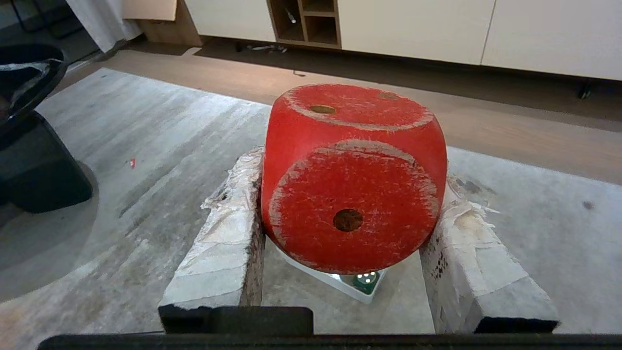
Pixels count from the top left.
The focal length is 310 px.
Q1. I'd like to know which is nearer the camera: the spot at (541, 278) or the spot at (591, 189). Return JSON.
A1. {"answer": "spot at (541, 278)"}

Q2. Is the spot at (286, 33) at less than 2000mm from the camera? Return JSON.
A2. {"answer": true}

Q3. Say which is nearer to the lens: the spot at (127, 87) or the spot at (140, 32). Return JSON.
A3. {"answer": "spot at (127, 87)"}

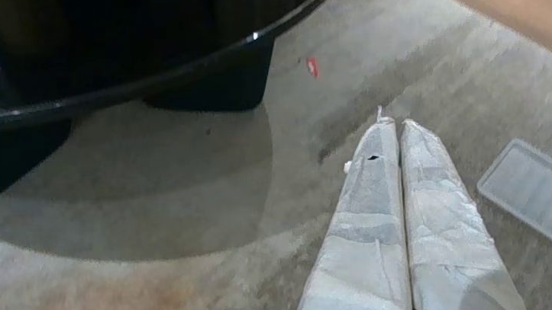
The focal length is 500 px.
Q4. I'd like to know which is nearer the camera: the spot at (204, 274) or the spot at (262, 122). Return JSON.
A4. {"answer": "spot at (204, 274)"}

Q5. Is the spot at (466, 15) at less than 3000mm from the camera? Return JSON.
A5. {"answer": true}

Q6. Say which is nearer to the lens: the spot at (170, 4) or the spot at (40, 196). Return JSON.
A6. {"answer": "spot at (170, 4)"}

